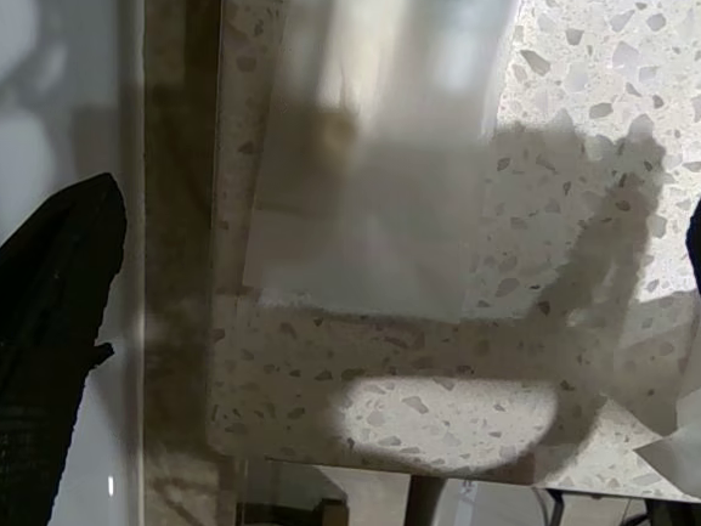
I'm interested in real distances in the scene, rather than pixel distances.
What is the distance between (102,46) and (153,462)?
278 mm

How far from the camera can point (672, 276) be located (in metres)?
0.15

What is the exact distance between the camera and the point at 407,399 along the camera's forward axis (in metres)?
0.17

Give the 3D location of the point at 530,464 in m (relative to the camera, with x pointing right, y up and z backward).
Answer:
(0.040, -0.045, -0.177)

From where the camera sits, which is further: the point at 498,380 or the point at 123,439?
the point at 123,439

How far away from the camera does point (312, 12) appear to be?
0.13 meters

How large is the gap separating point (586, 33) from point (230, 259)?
0.08 metres

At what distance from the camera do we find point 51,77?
369 mm

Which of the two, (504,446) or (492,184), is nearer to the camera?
(492,184)

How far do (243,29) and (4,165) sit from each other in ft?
0.96

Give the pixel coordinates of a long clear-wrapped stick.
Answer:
[401,44]

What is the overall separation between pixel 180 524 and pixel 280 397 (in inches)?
15.51

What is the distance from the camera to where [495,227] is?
152mm

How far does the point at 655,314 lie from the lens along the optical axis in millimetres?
159

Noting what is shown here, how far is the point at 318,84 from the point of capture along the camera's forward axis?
138 mm

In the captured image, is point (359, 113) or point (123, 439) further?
point (123, 439)

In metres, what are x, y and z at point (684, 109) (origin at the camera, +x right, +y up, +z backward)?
(0.059, 0.027, -0.139)

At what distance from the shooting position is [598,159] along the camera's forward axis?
0.14m
